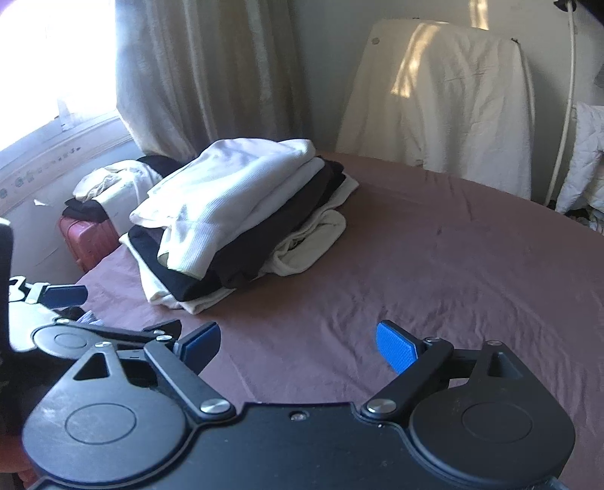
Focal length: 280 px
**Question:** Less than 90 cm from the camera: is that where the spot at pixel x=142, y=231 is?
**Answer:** yes

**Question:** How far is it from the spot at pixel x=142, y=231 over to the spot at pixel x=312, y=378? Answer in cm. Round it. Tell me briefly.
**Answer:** Between the spot at pixel x=142, y=231 and the spot at pixel x=312, y=378, the distance is 43 cm.

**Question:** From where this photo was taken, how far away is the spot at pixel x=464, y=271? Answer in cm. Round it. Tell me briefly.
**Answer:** The distance between the lens and the spot at pixel x=464, y=271 is 45 cm.

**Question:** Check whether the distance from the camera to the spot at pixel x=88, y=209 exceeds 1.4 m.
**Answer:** no

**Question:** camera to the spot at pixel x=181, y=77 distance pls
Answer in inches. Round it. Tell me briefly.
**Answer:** The spot at pixel x=181, y=77 sits 30 in from the camera.

